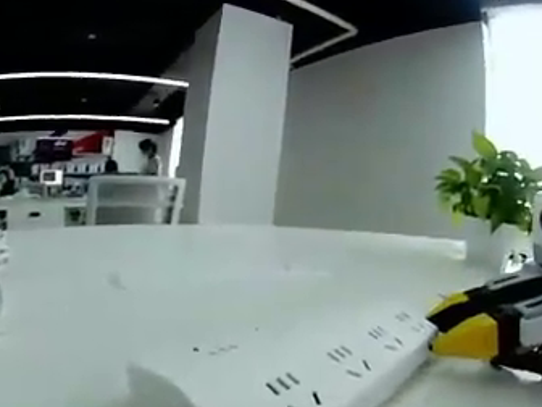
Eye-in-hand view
Input: Order the white power strip at (289, 383) and the potted plant at (494, 189) by distance to the camera: which is closest?
Output: the white power strip
Input: Say which is nearer to the lens: pixel (279, 0) or pixel (394, 336).
Output: pixel (394, 336)
Input: distance camera pixel (102, 373)
Output: around 161mm
Input: Could you figure out which of pixel (386, 268) and pixel (258, 84) is farther away?
Output: pixel (258, 84)
Input: what is distance of pixel (37, 270) to the camera
Output: around 351mm
Input: Tell me how far into the scene pixel (423, 120) sits, measured from the camera.
Output: around 2434mm
